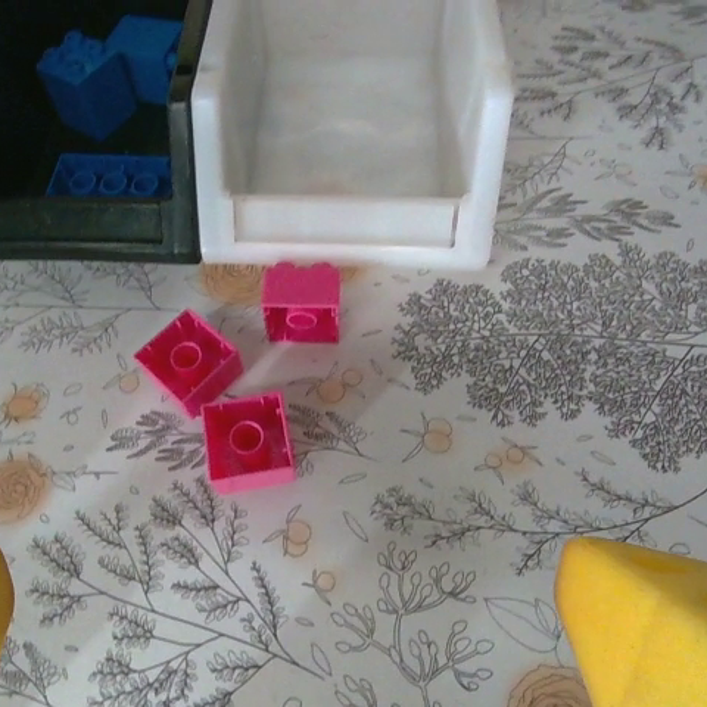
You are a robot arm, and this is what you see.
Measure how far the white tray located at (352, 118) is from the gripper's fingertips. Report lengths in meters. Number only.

0.280

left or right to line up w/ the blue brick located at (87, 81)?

left

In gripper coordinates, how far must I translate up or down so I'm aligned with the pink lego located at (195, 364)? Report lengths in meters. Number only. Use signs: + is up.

-0.033

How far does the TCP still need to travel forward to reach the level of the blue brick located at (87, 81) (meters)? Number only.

0.259

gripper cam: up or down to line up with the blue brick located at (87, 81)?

up

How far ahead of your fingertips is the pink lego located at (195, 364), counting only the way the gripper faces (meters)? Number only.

0.145

